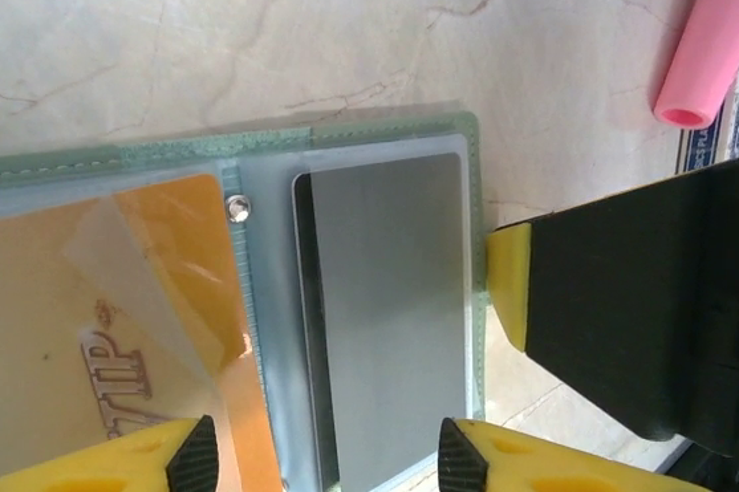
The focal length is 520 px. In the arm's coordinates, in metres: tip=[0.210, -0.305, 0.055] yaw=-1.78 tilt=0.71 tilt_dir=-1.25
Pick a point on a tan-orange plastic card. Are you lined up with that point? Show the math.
Tan-orange plastic card: pixel (68, 329)
Spot straight below the gripper: (249, 395)
Error right in the image ≈ -0.035 m
Error up in the image ≈ 0.021 m
Image right, in the arm's axes = (cos(yaw), sin(yaw)) = (cos(-1.78), sin(-1.78)) = (-0.208, -0.978)
Image up, in the arm's axes = (-sin(yaw), cos(yaw)) = (0.978, -0.208)
Move = error right × image right + error up × image up = -0.035 × (-0.208, -0.978) + 0.021 × (0.978, -0.208) = (0.028, 0.030) m
New position = tip + move = (0.210, -0.305) + (0.028, 0.030) = (0.238, -0.275) m
Distance to move = √(0.028² + 0.030²) = 0.041 m
Lined up (within 0.02 m)? 0.041 ≥ 0.02, so no
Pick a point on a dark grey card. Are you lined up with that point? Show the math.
Dark grey card: pixel (385, 314)
Spot straight below the gripper: (249, 395)
Error right in the image ≈ 0.040 m
Error up in the image ≈ 0.013 m
Image right, in the arm's axes = (cos(yaw), sin(yaw)) = (cos(-1.78), sin(-1.78)) = (-0.208, -0.978)
Image up, in the arm's axes = (-sin(yaw), cos(yaw)) = (0.978, -0.208)
Move = error right × image right + error up × image up = 0.040 × (-0.208, -0.978) + 0.013 × (0.978, -0.208) = (0.004, -0.042) m
New position = tip + move = (0.210, -0.305) + (0.004, -0.042) = (0.214, -0.347) m
Distance to move = √(0.004² + (-0.042)²) = 0.042 m
Lined up (within 0.02 m)? 0.042 ≥ 0.02, so no
